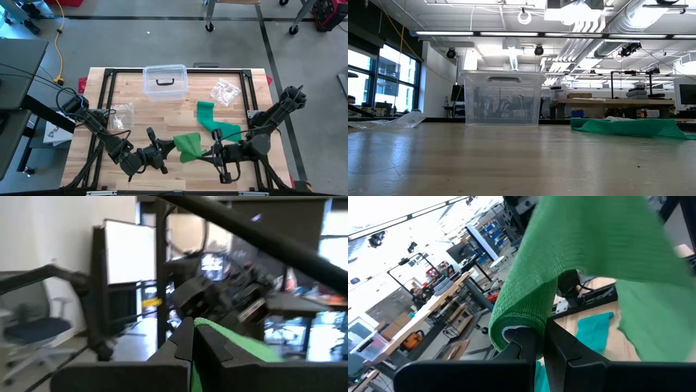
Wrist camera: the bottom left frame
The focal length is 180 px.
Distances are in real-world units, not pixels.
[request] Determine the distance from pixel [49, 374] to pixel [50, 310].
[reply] 77.5 cm.
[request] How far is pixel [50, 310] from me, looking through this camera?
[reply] 221.0 cm.
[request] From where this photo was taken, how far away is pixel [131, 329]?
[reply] 313.3 cm.
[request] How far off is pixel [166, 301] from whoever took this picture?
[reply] 61.6 cm.
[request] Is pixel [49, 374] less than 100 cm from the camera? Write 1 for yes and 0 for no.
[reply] 0
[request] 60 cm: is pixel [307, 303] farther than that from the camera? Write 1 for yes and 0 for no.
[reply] 1
